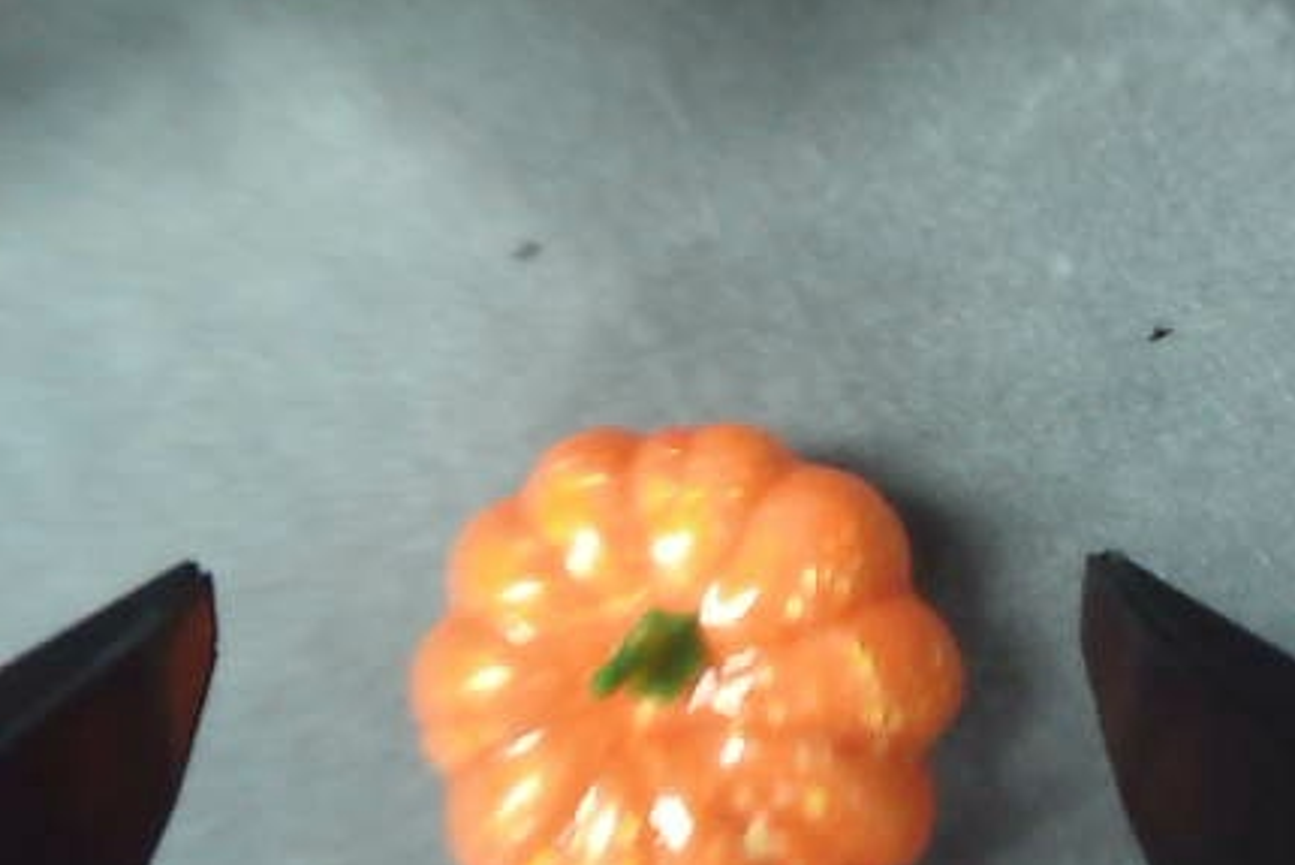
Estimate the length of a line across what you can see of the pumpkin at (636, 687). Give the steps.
Real size ≈ 7.9 cm
Endpoints: (423, 641), (932, 752)
Size in the image = sqrt((932 - 423)^2 + (752 - 641)^2) = 521 px
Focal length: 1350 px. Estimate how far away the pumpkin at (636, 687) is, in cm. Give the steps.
Depth = focal length * real size / size in the image = 1350 * 7.9 / 521 = 20.5 cm
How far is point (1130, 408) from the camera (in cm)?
24.6
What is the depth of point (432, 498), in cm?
26.0
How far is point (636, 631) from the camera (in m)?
0.20
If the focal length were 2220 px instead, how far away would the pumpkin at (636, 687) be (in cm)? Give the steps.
Depth = focal length * real size / size in the image = 2220 * 7.9 / 521 = 33.7 cm
